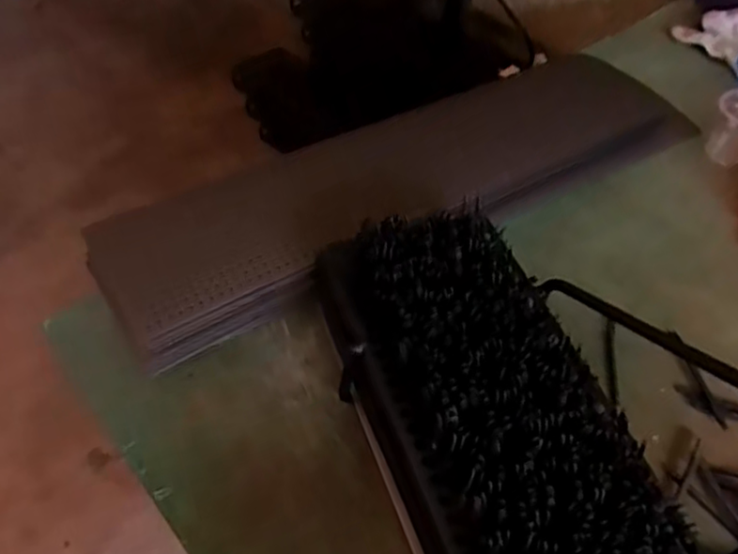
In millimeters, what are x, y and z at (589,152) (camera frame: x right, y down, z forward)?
(239, -135, 714)

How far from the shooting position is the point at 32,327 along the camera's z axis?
1163 millimetres

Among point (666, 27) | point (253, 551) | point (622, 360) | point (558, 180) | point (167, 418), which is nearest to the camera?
point (253, 551)

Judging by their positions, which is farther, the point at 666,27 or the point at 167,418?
the point at 666,27

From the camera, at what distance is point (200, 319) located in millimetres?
517

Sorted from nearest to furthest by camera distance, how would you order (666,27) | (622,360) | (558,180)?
(622,360), (558,180), (666,27)

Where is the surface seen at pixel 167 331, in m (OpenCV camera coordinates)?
(-0.155, 0.042, 0.505)

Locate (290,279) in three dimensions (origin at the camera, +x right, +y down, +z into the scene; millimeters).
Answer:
(-66, 2, 549)

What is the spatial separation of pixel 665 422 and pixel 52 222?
1138mm

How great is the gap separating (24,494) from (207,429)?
2.261 feet

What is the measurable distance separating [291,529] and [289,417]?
87mm

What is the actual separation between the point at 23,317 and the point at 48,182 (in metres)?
0.507

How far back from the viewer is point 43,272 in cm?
123.6

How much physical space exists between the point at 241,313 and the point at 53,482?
0.675 m

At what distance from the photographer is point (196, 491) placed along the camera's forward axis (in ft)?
1.498

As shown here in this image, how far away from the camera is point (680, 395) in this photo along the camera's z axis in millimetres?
551

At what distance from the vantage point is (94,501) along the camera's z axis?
1004 mm

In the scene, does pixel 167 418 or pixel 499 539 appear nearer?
pixel 499 539

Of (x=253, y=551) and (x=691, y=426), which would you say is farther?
(x=691, y=426)

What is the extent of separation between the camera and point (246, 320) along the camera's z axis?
1.786ft

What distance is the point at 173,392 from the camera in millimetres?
511

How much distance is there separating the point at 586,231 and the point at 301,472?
1.254 ft

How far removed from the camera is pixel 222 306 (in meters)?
0.526
